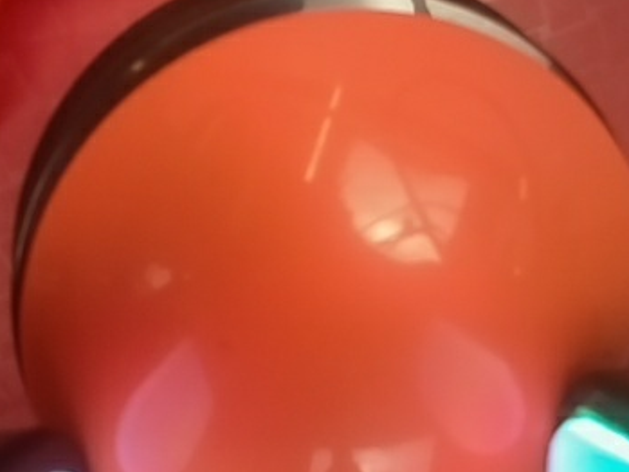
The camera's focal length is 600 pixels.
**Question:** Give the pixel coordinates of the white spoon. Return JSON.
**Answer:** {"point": null}

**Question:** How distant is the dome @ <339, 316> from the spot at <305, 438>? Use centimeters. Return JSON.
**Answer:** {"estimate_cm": 1.4}

